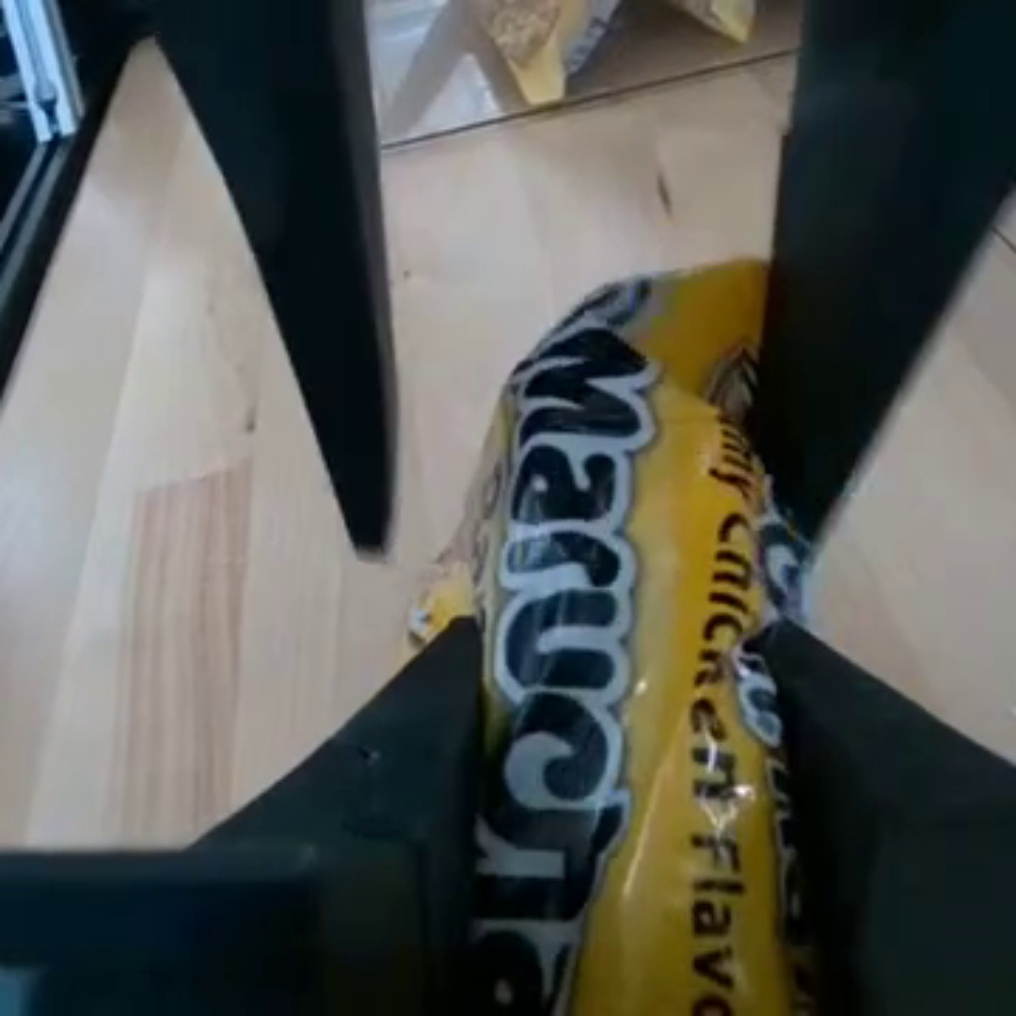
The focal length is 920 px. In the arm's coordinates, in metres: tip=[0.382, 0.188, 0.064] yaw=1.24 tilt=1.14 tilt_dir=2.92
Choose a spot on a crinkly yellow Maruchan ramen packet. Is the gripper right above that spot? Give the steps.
Crinkly yellow Maruchan ramen packet: pixel (622, 560)
Spot straight below the gripper: (581, 667)
Error right in the picture: about 0.008 m
Error up in the picture: about -0.008 m (as if seen from straight overhead; perspective puts the point's pixel above the landing spot)
Picture right, in the arm's axes = (cos(yaw), sin(yaw)) = (cos(1.24), sin(1.24)) = (0.325, 0.946)
Picture up, in the arm's axes = (-sin(yaw), cos(yaw)) = (-0.946, 0.325)
Move = error right * picture right + error up * picture up = 0.008 * (0.325, 0.946) + (-0.008) * (-0.946, 0.325) = (0.010, 0.005) m
New position = tip + move = (0.382, 0.188) + (0.010, 0.005) = (0.392, 0.193) m
Length of the move = sqrt(0.010^2 + 0.005^2) = 0.011 m
Lined up (within 0.02 m)? 0.011 < 0.02, so yes
